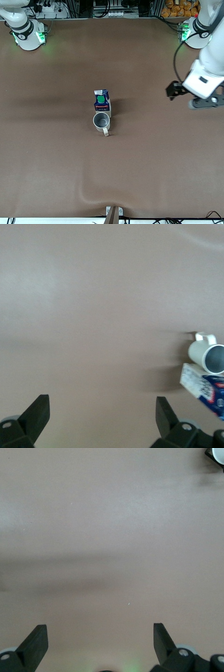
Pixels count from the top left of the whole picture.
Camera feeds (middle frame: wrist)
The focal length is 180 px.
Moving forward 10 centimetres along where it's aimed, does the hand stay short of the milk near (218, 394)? yes
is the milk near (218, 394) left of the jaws no
